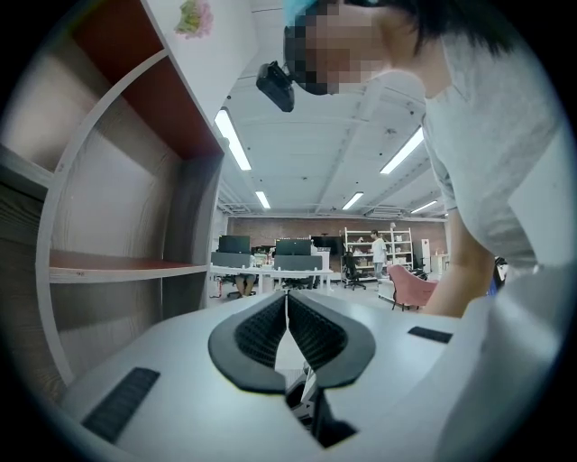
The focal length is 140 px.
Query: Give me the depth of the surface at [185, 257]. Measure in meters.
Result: Roughly 0.254 meters from the viewpoint.
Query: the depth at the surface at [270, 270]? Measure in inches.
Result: Roughly 84.7 inches.
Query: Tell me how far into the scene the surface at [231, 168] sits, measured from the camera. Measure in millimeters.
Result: Its depth is about 2714 millimeters.
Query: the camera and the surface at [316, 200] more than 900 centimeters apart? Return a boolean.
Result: false
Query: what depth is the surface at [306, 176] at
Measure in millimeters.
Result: About 3066 millimeters from the camera.
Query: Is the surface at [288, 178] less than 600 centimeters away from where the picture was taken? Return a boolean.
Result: true
